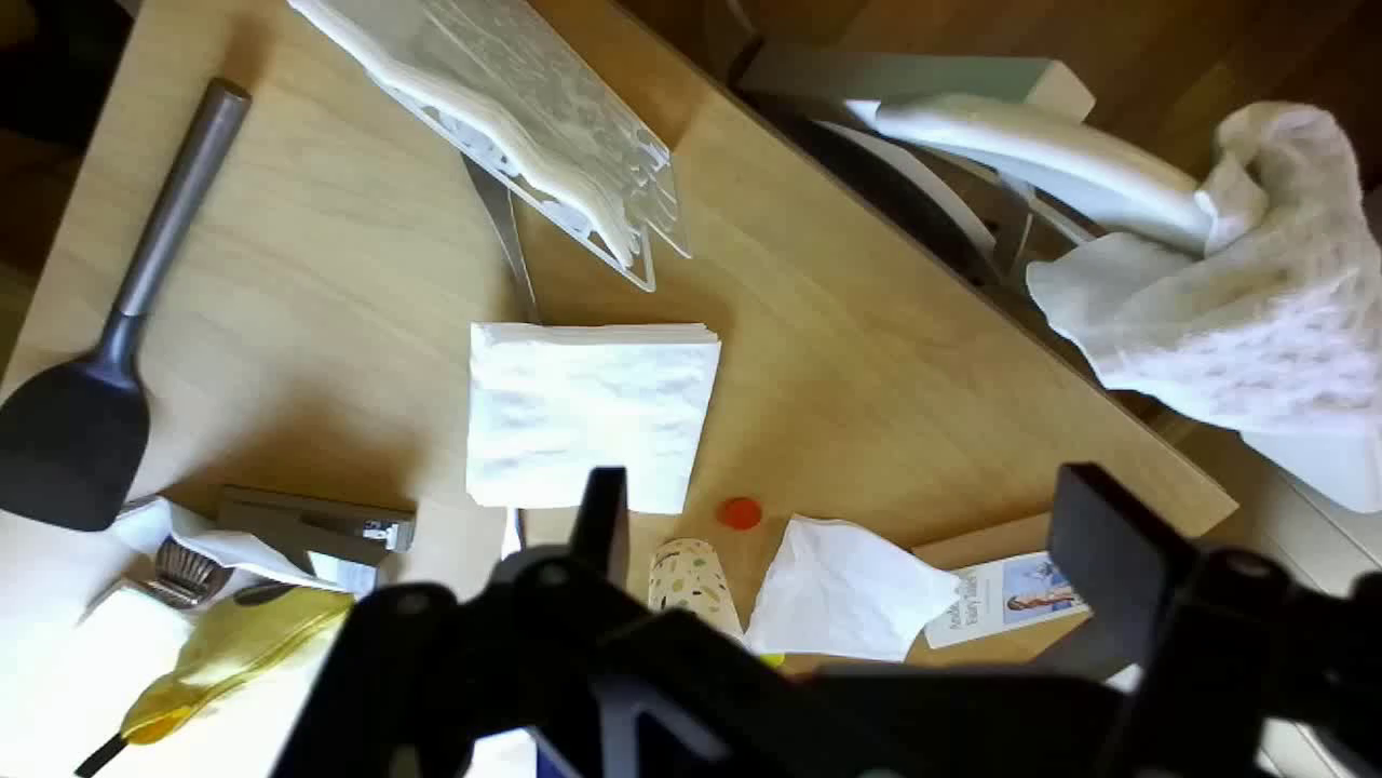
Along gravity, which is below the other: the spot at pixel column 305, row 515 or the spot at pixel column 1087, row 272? The spot at pixel column 305, row 515
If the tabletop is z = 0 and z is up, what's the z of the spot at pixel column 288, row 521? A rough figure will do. Roughly 3cm
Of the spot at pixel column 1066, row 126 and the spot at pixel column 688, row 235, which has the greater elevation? The spot at pixel column 1066, row 126
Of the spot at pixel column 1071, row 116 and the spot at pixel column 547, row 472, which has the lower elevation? The spot at pixel column 547, row 472
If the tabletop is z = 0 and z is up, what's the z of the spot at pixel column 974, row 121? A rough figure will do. Roughly 16cm
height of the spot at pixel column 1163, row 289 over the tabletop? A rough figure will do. Roughly 14cm
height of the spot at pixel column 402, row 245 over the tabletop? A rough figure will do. Roughly 0cm
